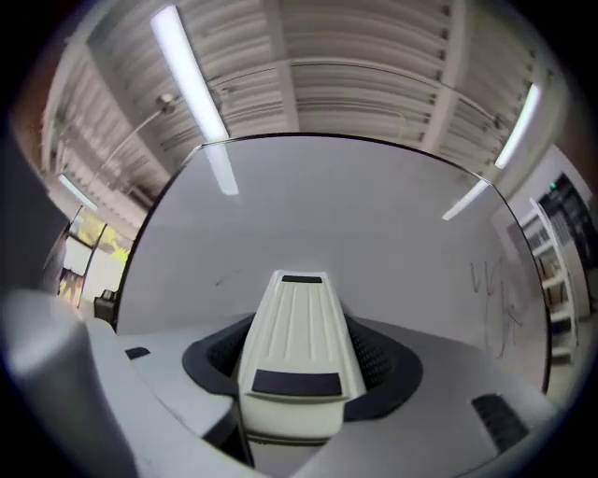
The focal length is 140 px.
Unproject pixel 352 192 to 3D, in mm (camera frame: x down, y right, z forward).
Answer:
(-67, 73, 187)

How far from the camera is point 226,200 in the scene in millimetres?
186

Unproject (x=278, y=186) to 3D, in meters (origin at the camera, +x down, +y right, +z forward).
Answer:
(-0.078, -0.032, 0.195)

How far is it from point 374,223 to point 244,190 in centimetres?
18.3

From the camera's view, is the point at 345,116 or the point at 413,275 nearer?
the point at 413,275

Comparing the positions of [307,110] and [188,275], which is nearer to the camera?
[188,275]

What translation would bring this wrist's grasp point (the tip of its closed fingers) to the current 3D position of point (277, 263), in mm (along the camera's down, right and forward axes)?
(-29, -17, 32)

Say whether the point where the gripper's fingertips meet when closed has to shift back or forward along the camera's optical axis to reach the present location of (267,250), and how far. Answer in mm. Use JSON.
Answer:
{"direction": "forward", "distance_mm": 39}

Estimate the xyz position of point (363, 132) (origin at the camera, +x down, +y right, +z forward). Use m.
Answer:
(-1.193, 0.695, 1.257)

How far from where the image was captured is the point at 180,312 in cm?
11.2

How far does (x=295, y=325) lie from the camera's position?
0.261 feet

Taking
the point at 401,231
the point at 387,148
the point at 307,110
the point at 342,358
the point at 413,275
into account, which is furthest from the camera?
the point at 307,110

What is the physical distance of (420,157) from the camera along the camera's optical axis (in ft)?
0.861

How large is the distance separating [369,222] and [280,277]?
0.122 m

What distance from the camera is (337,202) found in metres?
0.177

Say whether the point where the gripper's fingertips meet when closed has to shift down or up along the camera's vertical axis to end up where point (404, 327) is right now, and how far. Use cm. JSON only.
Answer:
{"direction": "down", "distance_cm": 2.8}

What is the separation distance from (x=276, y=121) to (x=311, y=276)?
1.616 meters

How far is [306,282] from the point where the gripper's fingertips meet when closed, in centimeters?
2.2

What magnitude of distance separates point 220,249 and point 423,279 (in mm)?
230

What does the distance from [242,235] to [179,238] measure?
3.80 inches

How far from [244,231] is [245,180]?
100 mm

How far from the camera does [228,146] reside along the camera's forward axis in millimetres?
286

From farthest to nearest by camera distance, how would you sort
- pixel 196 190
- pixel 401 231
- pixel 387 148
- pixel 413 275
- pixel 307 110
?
pixel 307 110 > pixel 387 148 > pixel 196 190 > pixel 401 231 > pixel 413 275

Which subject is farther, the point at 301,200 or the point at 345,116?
the point at 345,116

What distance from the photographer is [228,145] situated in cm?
28.9

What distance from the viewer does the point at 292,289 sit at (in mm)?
106

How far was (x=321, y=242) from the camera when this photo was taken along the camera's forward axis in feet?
0.489
